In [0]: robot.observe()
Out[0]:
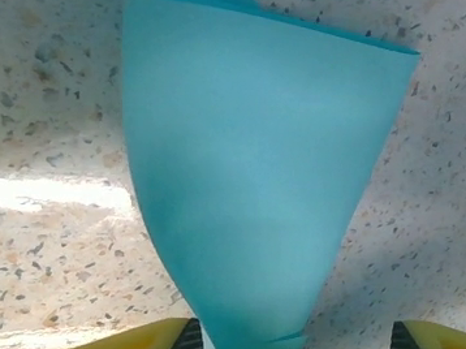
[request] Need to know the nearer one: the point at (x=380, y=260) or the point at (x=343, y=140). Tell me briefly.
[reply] The point at (x=343, y=140) is the nearer one.
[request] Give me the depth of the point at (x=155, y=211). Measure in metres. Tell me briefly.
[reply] Approximately 0.130 m.
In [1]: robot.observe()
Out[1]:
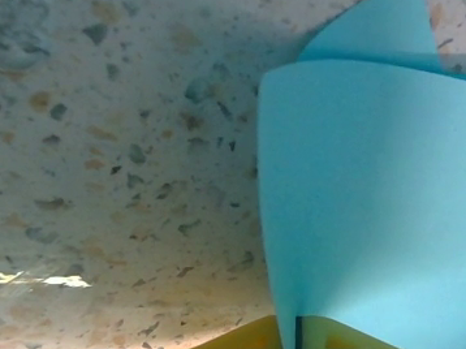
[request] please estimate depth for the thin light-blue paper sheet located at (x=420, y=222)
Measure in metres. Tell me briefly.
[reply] Approximately 0.092 m.
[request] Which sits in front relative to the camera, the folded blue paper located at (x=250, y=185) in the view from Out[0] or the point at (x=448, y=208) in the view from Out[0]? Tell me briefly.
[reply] That's the folded blue paper located at (x=250, y=185) in the view from Out[0].
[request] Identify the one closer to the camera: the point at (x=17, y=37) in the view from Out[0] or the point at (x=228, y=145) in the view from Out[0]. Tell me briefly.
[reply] the point at (x=17, y=37) in the view from Out[0]
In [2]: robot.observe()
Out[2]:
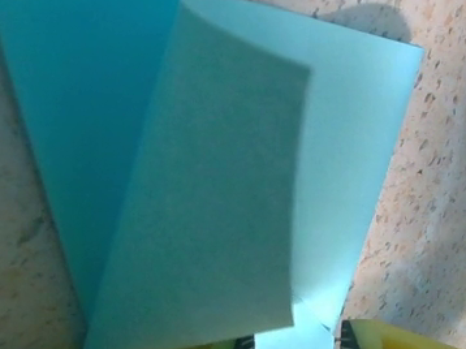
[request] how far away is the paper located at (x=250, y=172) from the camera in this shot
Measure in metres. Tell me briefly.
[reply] I'd estimate 0.077 m.
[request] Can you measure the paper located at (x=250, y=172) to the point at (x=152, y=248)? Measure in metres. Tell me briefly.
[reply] ~0.018 m
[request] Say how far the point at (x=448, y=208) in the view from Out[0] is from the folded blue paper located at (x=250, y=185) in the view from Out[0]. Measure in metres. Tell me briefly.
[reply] Just about 0.096 m.
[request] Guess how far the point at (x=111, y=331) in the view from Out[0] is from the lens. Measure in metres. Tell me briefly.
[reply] I'd estimate 0.147 m.
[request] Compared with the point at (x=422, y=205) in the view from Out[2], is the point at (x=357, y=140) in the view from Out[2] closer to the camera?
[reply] yes
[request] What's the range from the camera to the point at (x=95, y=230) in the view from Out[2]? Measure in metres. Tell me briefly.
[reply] It's roughly 0.066 m from the lens.
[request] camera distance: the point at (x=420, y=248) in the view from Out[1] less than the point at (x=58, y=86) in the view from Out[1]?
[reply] no
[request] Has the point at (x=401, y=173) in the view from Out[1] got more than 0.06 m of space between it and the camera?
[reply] yes
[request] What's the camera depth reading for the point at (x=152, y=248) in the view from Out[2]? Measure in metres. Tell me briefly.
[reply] Depth: 0.071 m.
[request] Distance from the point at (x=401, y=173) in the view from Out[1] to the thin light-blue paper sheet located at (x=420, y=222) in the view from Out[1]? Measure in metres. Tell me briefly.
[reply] Approximately 0.015 m.
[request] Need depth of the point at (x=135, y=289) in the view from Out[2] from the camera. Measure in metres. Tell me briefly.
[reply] 0.073 m.
